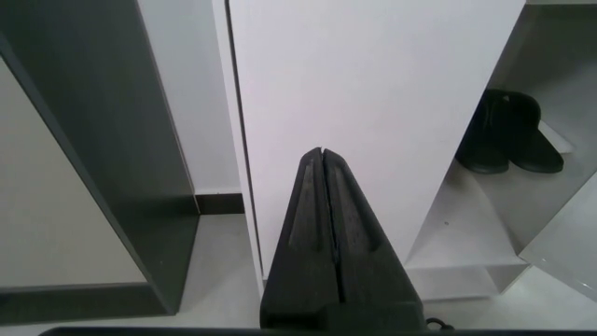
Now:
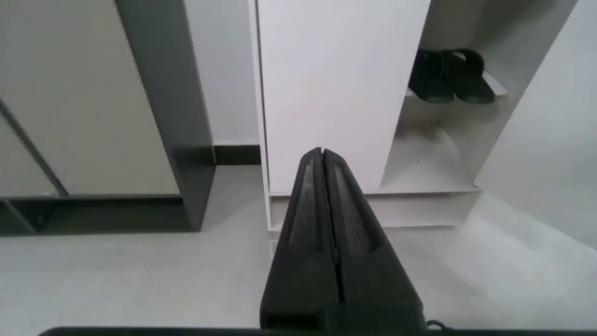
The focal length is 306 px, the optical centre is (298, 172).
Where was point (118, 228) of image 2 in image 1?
[75, 313]
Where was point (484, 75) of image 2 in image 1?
[540, 126]
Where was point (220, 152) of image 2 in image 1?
[204, 200]
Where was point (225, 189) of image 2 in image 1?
[210, 250]
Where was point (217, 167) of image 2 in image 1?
[202, 218]
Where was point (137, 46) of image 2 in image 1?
[61, 118]
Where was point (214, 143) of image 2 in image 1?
[195, 192]
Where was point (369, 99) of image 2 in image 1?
[399, 175]
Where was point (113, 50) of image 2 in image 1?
[23, 127]
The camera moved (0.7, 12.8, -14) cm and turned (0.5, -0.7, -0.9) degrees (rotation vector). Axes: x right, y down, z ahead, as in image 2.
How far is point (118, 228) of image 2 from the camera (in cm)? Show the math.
Match in image 1: (75, 313)
Lens distortion: small
Corrected for the turn = (75, 313) rotated by (-0.5, 0.7, 0.9) degrees = (78, 312)
Shift in y = 312 − 228 = 84 px
Pixels from centre = 312 − 172 = 140 px
Depth = (focal length × move down − pixels from centre × move ahead) / shift = (306 × 12.8 − 140 × (-14)) / 84 = (3916.8 − (-1960)) / 84 = 5876.8 / 84 = 70.0 cm
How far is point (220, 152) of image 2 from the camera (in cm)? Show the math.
Match in image 1: (204, 200)
Lens distortion: small
Corrected for the turn = (204, 200) rotated by (-0.5, 0.7, 0.9) degrees = (208, 201)
Shift in y = 201 − 152 = 49 px
Pixels from centre = 201 − 172 = 29 px
Depth = (focal length × move down − pixels from centre × move ahead) / shift = (306 × 12.8 − 29 × (-14)) / 49 = (3916.8 − (-406)) / 49 = 4322.8 / 49 = 88.2 cm
